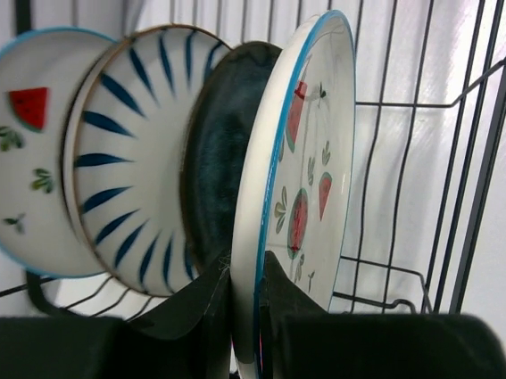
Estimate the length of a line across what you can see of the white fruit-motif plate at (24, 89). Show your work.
Real size ≈ 17.5 cm
Opposite edges: (33, 271), (44, 29)
Size in pixels = √((44 − 33)² + (271 − 29)²) = 242 px
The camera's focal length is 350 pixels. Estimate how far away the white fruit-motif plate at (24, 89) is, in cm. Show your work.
Distance = focal length × real size ÷ size in pixels = 350 × 17.5 ÷ 242 = 25.3 cm
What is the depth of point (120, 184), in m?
0.226
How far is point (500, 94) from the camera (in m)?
0.273
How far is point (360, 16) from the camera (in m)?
0.299
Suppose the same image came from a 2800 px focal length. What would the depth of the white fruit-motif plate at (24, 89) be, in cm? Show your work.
Distance = focal length × real size ÷ size in pixels = 2800 × 17.5 ÷ 242 = 202.5 cm
